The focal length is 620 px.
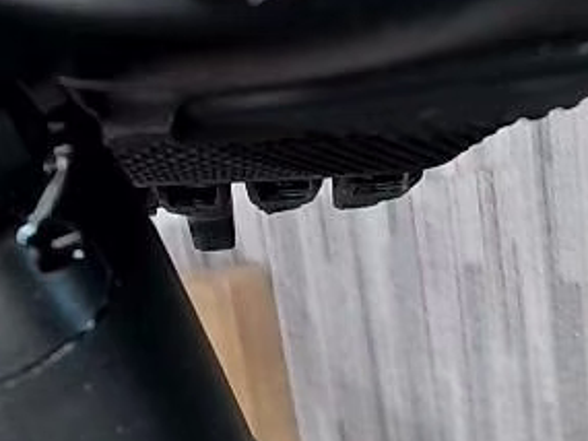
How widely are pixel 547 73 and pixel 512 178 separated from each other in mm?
634

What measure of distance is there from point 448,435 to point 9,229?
787mm

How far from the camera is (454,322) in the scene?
737 millimetres

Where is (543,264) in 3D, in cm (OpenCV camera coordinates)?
(24.6, 4.9, 66.3)

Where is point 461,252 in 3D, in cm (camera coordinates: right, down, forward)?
(18.0, 3.9, 71.6)

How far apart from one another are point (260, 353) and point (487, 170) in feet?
1.264

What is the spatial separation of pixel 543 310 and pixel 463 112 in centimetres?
65.3

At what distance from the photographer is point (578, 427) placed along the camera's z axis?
0.670m

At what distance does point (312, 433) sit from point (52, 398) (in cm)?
89.6

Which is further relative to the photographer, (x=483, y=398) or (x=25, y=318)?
(x=483, y=398)

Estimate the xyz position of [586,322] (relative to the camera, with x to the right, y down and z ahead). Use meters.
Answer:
(0.284, 0.104, 0.647)

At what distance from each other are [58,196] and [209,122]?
0.018 metres

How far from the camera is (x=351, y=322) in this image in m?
0.823

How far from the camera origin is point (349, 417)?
851 millimetres

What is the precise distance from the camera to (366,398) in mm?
830

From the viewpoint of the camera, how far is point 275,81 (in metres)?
0.059

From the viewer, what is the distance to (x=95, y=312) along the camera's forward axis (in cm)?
5.7

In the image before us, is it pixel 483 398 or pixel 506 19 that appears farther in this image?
pixel 483 398

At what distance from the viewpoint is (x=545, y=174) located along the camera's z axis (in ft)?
2.126

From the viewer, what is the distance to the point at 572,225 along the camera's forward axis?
64.1 centimetres
